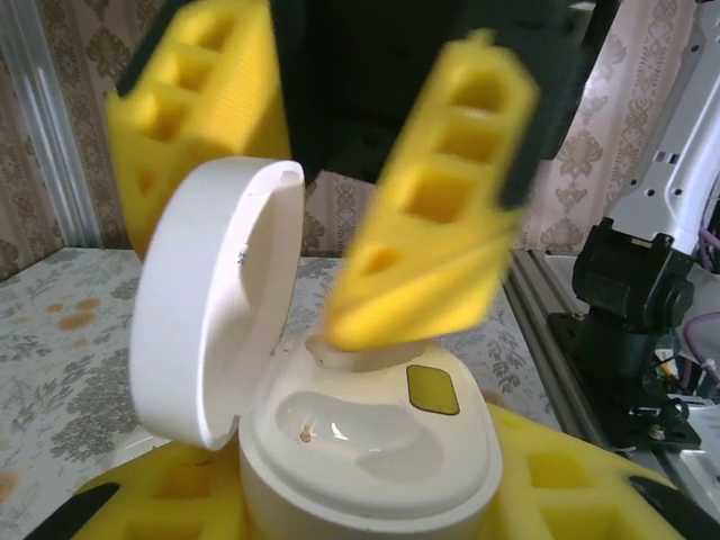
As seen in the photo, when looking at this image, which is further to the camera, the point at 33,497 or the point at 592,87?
the point at 592,87

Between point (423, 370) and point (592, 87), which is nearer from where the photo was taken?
point (423, 370)

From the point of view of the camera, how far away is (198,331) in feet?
0.181

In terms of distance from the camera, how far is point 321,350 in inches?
3.20

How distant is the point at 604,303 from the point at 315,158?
33.1 centimetres

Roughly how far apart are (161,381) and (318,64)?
4.13 inches

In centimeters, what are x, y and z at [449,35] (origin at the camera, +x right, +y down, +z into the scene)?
(2.1, -5.8, 10.8)

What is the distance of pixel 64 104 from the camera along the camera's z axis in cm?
68.1

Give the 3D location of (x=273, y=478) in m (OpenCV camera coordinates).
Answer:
(-0.011, 0.026, 0.054)

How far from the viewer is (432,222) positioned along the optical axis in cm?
7.6

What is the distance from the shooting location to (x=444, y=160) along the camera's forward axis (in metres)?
0.077

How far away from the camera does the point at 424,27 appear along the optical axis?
0.109 meters

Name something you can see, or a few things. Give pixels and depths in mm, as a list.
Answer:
- charging case (371, 451): 60 mm

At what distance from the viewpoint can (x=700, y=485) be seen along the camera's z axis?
0.325m

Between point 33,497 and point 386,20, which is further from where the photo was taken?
point 33,497

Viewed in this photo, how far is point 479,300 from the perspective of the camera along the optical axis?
82 millimetres

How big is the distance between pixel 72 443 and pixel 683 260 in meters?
0.524

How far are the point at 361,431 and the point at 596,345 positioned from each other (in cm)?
42.1
